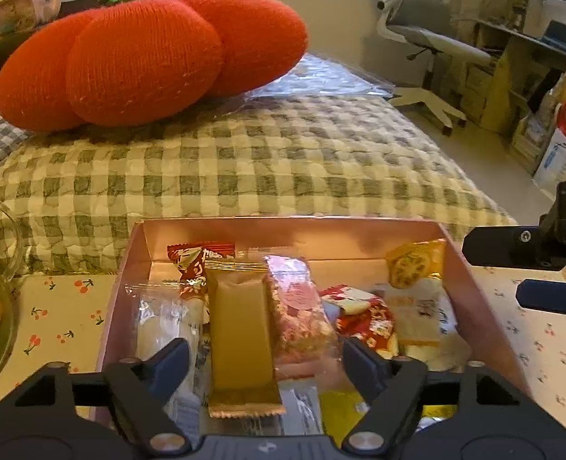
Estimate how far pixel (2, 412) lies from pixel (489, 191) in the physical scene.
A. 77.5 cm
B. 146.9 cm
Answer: B
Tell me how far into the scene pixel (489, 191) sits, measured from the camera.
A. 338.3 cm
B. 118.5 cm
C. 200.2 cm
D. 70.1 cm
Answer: B
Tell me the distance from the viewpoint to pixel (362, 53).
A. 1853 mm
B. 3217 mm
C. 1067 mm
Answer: A
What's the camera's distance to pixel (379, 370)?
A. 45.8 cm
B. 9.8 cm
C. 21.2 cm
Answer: B
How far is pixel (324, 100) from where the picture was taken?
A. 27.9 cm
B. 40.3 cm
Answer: B
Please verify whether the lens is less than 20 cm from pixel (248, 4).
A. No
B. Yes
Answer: A
